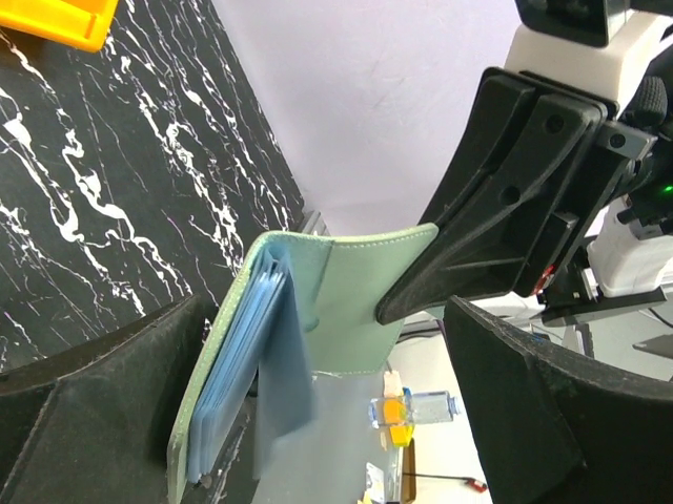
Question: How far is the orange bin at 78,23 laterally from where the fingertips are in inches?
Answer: Left 7.6 inches.

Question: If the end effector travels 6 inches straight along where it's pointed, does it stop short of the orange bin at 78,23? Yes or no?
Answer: Yes.

